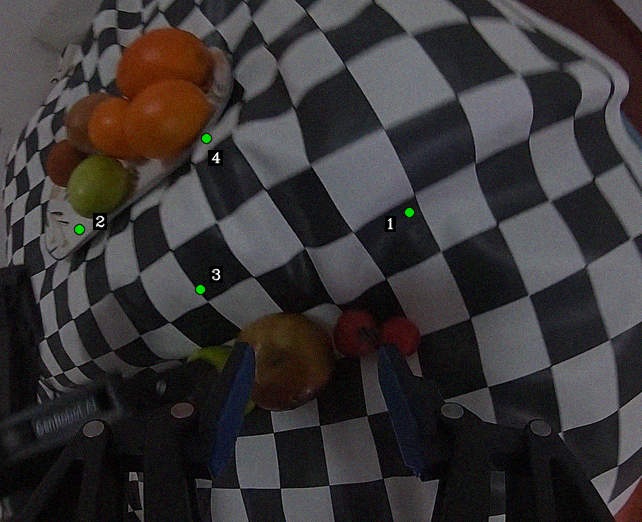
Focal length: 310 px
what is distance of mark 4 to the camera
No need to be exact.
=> 18 centimeters.
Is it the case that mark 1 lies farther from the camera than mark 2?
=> Nope.
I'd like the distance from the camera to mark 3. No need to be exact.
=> 19 centimeters.
